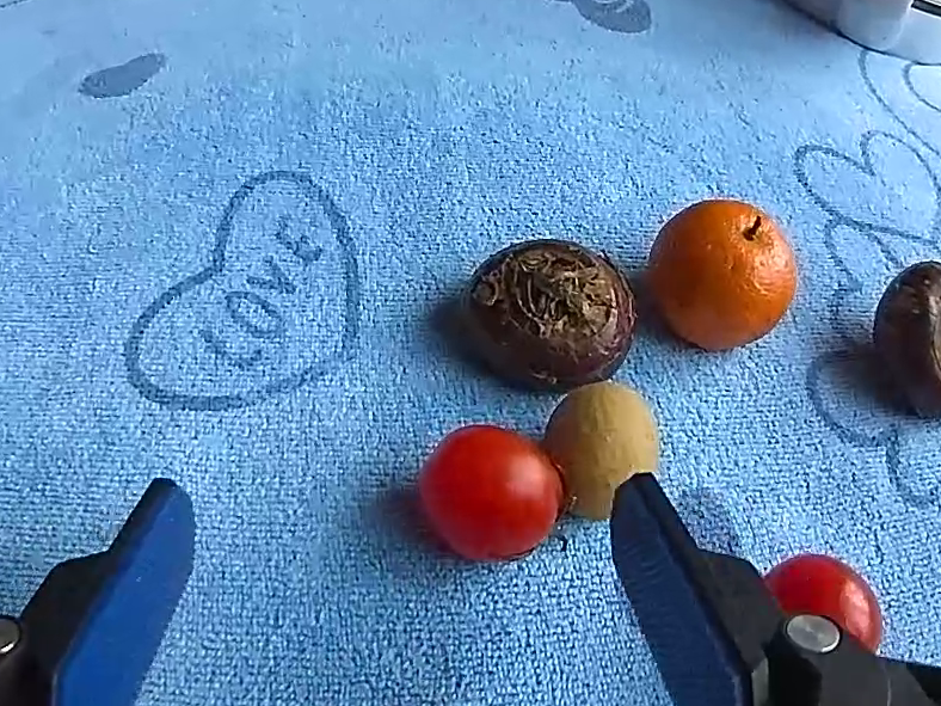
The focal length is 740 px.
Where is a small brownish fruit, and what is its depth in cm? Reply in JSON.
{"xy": [552, 312], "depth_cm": 16.3}
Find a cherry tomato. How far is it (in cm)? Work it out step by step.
Position in the image: (492, 490)
Edge pixels: (440, 443), (539, 542)
Apparent size = √((539 − 440)² + (542 − 443)²) = 140 px
Physical size ≈ 2.7 cm
Depth = focal length × physical size / apparent size = 740 × 2.7 / 140 = 14.3 cm
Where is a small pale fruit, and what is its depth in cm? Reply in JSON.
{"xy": [598, 436], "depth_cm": 14.0}
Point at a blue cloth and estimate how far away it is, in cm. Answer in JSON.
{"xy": [74, 226], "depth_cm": 20.3}
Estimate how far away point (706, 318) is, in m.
0.170
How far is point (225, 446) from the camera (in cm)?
15.9
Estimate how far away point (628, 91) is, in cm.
25.9
